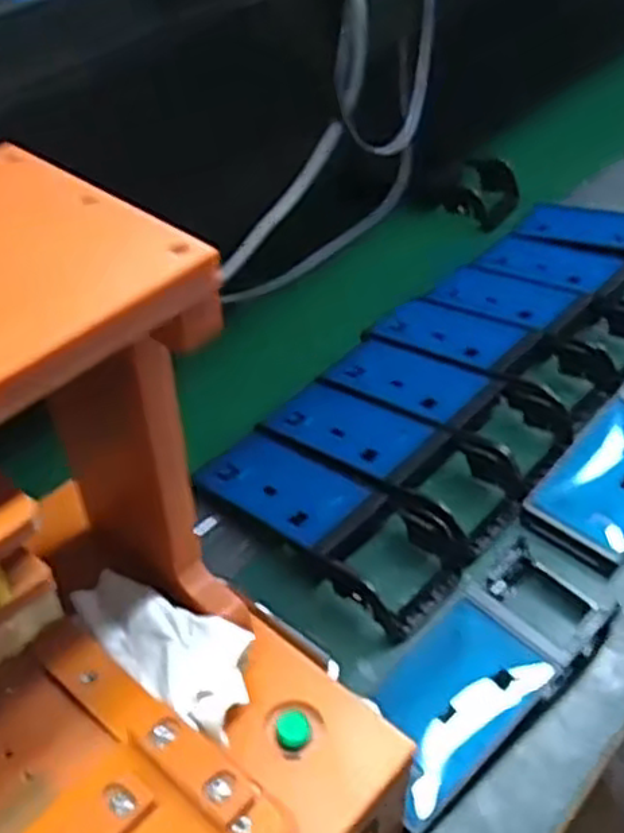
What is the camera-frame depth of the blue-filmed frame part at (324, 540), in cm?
64.0
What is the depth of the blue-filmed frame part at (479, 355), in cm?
78.3
